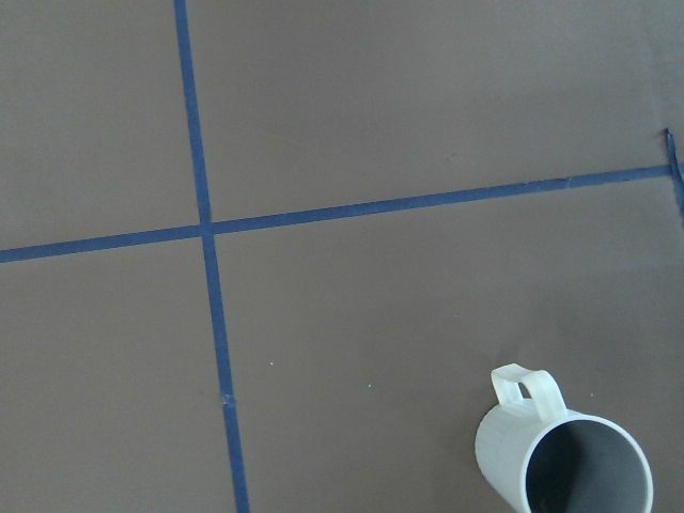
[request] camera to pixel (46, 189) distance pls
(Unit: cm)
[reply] 39.3 cm
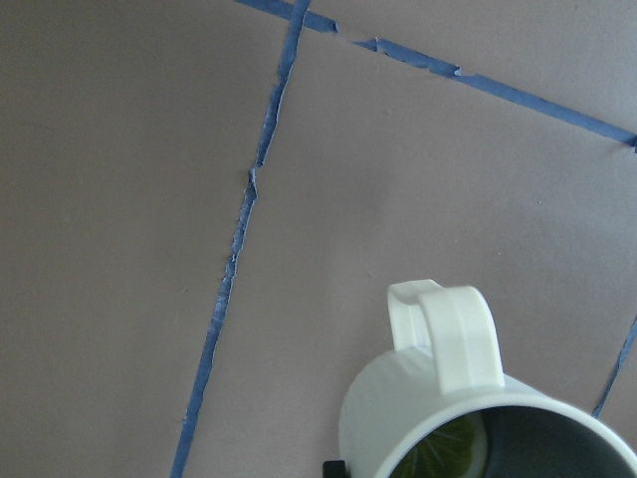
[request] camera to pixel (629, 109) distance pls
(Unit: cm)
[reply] 38.3 cm
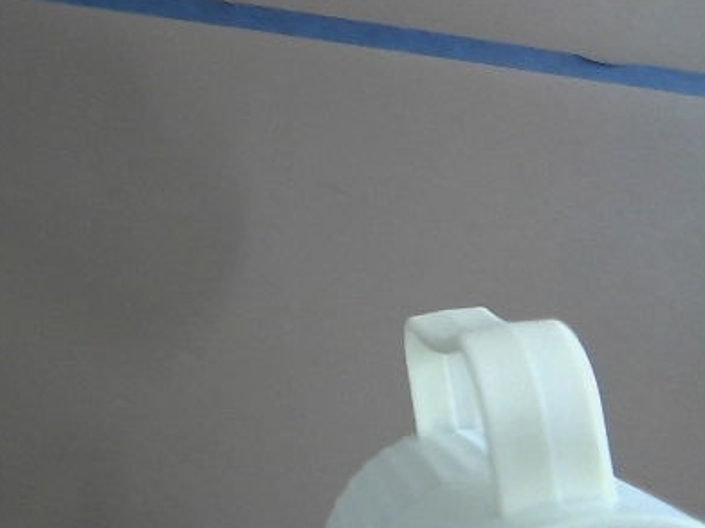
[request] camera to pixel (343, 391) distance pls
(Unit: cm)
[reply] 34.7 cm
